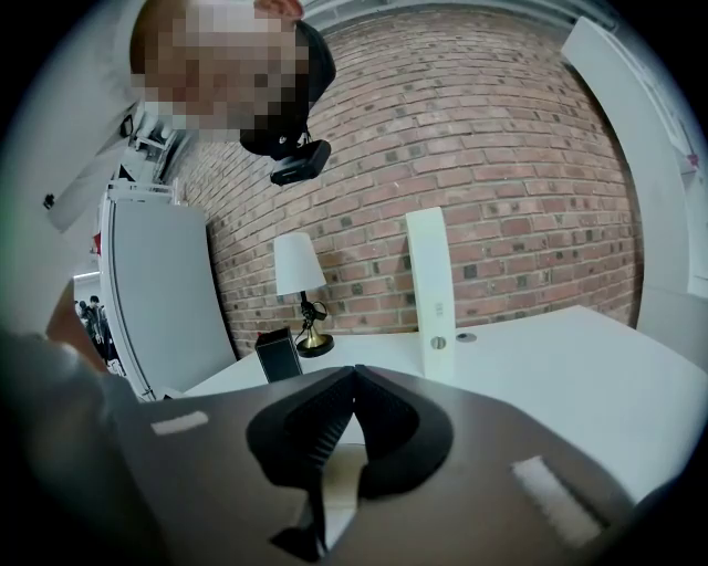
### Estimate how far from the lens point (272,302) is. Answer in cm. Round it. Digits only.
71

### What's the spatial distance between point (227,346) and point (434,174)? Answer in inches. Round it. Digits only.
49

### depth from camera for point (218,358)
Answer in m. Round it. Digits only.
0.71

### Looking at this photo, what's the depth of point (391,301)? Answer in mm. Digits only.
542

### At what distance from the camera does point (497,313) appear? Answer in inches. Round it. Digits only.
17

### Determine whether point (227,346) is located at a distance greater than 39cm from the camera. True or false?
true

